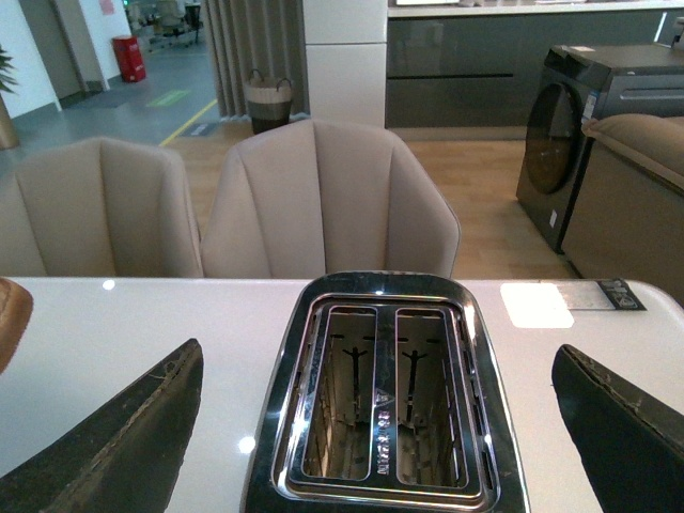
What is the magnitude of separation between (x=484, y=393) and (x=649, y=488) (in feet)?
0.67

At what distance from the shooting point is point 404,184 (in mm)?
840

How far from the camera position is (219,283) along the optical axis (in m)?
0.71

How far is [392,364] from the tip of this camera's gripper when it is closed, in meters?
0.20

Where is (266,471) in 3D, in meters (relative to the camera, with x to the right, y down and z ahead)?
(-0.041, 0.114, 0.228)

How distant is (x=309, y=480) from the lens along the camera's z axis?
0.738 ft

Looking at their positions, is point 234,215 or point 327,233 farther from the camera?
point 327,233

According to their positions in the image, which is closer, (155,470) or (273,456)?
(155,470)

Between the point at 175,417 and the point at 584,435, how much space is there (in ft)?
0.28

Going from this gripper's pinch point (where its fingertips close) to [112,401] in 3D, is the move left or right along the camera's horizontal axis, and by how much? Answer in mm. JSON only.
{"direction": "left", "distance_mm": 49}

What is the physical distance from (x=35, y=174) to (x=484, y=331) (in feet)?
2.90

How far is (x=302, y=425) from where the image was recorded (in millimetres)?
257

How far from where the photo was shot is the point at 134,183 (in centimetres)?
80.8

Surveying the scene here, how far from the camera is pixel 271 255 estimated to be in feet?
2.85

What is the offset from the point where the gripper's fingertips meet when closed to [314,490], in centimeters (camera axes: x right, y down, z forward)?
(-2.2, 9.7, 11.9)

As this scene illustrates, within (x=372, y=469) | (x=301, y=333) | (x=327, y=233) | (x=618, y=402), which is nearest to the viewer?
(x=618, y=402)

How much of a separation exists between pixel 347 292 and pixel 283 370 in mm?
92

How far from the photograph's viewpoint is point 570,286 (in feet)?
2.20

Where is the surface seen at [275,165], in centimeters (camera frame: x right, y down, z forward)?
(-13.1, -18.8, 83.5)

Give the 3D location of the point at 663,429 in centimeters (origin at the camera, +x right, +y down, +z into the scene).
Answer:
(5.4, 2.8, 7.1)

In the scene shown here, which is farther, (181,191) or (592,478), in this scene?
(181,191)

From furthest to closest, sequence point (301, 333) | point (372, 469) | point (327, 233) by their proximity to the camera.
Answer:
point (327, 233), point (301, 333), point (372, 469)

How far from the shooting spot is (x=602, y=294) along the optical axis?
2.150 feet

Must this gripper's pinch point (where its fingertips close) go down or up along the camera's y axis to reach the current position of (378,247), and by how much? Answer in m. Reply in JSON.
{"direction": "up", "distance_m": 0.051}

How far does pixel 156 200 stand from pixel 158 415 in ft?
2.60

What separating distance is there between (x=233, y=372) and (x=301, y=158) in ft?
1.54

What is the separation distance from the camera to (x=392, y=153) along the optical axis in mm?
847
